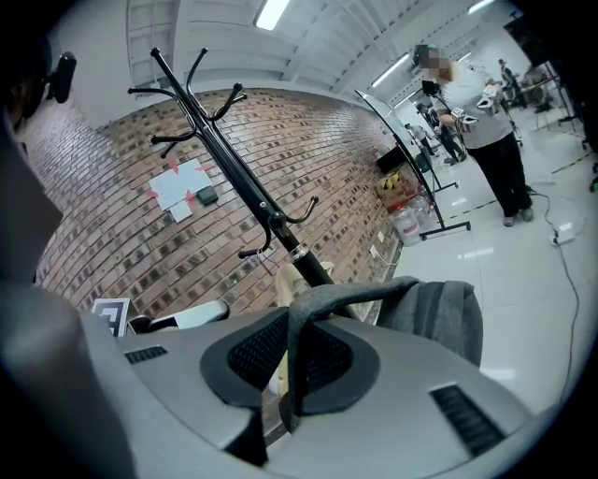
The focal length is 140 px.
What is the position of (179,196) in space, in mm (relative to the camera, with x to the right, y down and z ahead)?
(-576, -198, 554)

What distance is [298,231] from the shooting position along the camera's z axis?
2.718 ft

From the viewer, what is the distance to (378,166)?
64.19 inches

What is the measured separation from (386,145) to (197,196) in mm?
2696

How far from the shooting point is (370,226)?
3.903 feet

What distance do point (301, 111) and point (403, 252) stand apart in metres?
1.838

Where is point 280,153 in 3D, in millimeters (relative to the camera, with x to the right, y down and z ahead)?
(-122, -581, 893)

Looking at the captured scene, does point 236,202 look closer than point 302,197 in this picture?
Yes

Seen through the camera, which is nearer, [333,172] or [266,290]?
[266,290]

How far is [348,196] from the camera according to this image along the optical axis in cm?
113.4

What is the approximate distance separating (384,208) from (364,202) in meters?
0.374

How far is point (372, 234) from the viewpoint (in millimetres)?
1182

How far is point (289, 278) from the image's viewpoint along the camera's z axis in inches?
12.43

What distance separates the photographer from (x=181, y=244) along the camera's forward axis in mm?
526

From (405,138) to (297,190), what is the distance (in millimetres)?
1201

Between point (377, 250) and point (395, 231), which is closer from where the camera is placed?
point (377, 250)

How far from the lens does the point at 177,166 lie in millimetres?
563

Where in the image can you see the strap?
[346,294]
